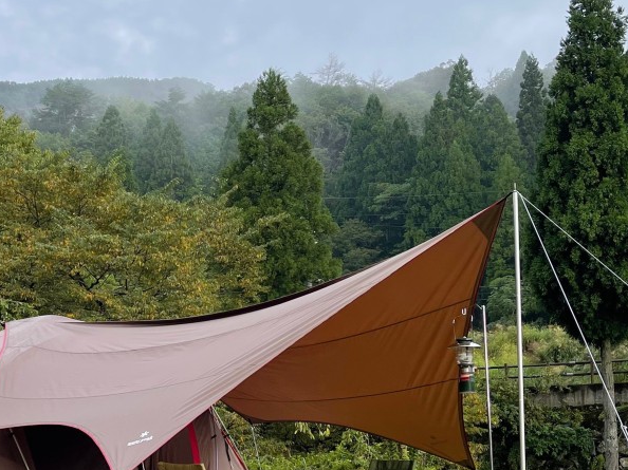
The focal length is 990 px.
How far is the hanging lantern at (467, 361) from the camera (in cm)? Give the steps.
Opposite edges: (466, 336), (463, 393)
True size ≈ 36.9 cm
Apparent size = √((466 - 463)² + (393 - 336)²) = 57 px
Distance = focal length × true size / apparent size = 990 × 36.9 / 57 = 640.9 cm
